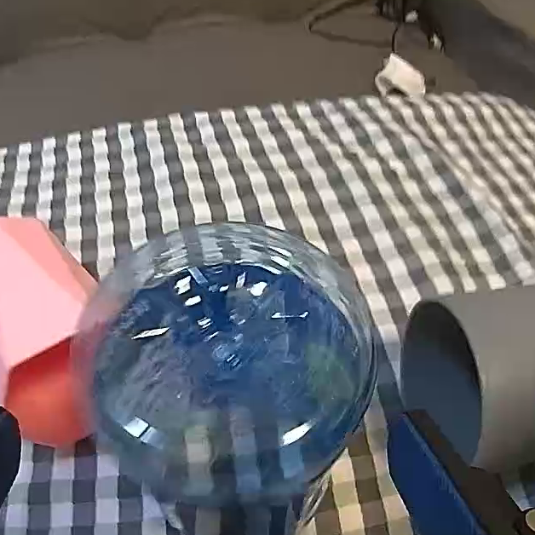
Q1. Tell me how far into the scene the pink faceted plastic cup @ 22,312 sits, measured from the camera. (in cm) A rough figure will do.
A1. It's about 18 cm away.

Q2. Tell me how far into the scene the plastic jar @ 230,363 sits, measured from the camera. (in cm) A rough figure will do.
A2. It's about 11 cm away.

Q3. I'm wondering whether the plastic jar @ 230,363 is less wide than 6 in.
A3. yes

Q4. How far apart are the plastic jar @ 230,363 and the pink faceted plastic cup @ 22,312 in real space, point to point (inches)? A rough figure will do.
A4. They're about 4 in apart.

